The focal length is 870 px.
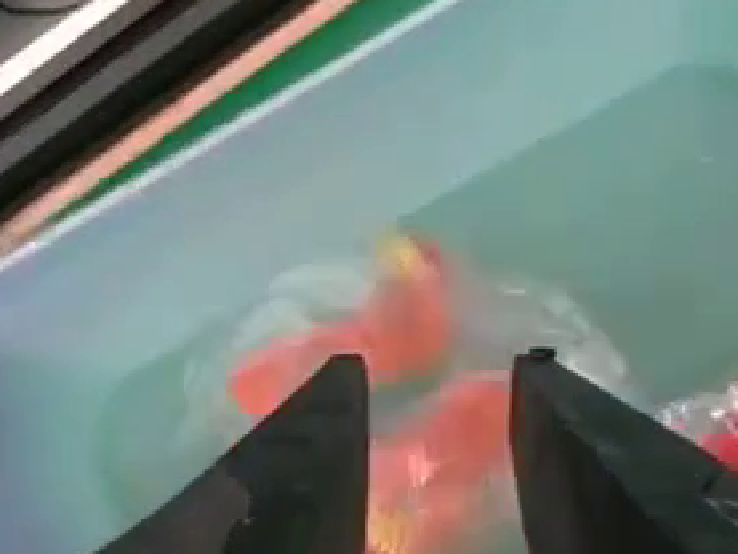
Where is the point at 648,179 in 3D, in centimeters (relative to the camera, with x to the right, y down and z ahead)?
(6.0, -2.1, 18.4)

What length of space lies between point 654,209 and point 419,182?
5.0cm

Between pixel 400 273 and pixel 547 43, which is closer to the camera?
pixel 547 43

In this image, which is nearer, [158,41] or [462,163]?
[462,163]

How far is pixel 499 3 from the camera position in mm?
137

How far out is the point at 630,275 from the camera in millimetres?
181

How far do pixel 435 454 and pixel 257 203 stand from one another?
60mm

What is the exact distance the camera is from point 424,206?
194 millimetres

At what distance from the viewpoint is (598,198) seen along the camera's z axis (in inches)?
7.32

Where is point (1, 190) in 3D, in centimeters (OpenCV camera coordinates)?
(-9.2, -2.2, 21.3)

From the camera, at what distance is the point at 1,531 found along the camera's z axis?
0.167 meters

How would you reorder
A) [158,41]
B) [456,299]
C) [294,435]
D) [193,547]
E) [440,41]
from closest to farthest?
[193,547] → [294,435] → [440,41] → [456,299] → [158,41]

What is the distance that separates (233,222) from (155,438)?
6.2cm

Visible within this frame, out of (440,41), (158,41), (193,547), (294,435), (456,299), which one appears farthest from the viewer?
(158,41)

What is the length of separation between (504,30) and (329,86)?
33 millimetres

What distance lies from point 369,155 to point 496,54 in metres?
0.031

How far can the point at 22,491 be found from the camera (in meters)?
0.178

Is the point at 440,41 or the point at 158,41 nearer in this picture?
the point at 440,41

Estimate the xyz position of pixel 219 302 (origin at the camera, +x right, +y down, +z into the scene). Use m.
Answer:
(-0.033, 0.005, 0.191)

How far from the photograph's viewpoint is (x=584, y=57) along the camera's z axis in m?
0.168

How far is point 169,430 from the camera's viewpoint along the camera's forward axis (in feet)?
0.648

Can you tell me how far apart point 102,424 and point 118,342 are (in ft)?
0.085

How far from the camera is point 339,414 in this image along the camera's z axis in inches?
3.43
